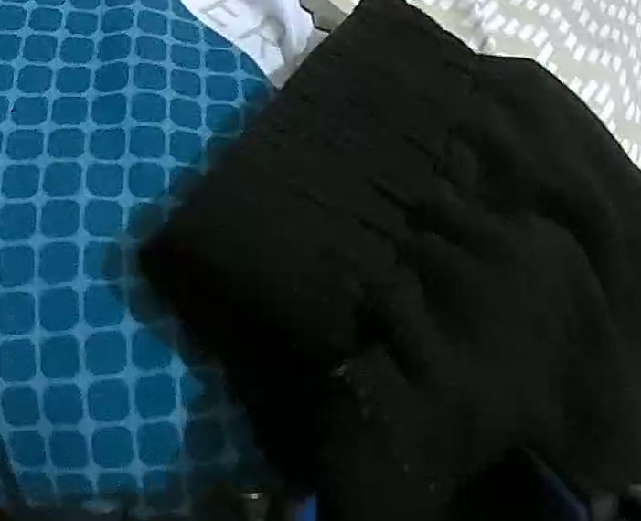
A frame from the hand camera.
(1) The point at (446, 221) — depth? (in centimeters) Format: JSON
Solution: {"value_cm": 16}
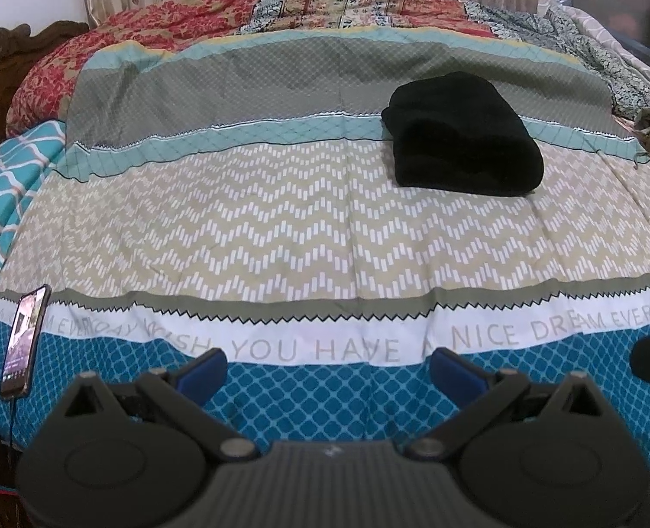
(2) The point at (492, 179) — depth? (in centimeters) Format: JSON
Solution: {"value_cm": 34}
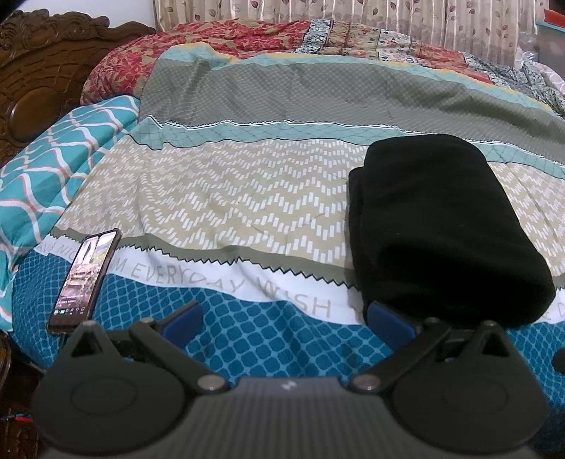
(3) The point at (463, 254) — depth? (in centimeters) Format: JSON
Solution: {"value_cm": 15}
